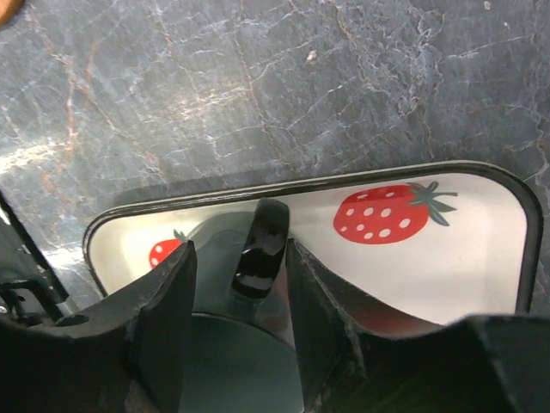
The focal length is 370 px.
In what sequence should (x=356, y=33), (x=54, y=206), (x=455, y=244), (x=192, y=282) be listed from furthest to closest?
(x=54, y=206), (x=455, y=244), (x=356, y=33), (x=192, y=282)

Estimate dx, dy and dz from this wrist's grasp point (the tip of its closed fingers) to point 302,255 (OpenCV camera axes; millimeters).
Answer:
(23, -1, -24)

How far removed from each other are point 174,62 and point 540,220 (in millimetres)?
198

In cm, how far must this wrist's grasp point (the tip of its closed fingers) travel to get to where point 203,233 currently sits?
7.1

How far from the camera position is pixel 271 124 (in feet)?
0.65

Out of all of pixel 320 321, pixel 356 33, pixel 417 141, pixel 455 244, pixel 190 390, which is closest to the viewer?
pixel 320 321

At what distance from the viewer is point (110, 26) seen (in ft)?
0.60

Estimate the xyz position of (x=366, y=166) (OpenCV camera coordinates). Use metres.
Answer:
(0.049, -0.022, 0.205)

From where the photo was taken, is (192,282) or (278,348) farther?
(278,348)

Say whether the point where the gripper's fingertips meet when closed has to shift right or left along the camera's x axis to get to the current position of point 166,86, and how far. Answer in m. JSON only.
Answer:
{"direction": "left", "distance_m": 0.044}

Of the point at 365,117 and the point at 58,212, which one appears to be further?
the point at 58,212

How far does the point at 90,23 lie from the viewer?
182mm

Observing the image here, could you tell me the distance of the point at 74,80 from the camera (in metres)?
0.20

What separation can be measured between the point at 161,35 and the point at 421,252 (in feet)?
0.61

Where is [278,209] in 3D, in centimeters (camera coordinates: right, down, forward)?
(0.1, 0.1, 17.9)

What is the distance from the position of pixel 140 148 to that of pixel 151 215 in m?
0.04

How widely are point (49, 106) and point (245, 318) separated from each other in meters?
0.17

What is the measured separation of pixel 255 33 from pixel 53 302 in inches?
10.46

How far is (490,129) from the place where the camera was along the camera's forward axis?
18.9 cm

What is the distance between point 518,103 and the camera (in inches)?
7.16

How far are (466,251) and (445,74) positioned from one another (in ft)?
0.33

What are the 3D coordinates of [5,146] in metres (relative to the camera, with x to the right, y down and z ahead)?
(-0.173, -0.038, 0.224)

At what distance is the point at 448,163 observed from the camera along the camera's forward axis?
18.3 centimetres

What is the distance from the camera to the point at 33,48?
19.1 centimetres

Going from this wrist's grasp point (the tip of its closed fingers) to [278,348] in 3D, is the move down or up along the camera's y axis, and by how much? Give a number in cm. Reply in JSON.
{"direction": "down", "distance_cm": 3.8}

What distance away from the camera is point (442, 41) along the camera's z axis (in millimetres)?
172

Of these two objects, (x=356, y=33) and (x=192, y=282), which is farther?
(x=356, y=33)
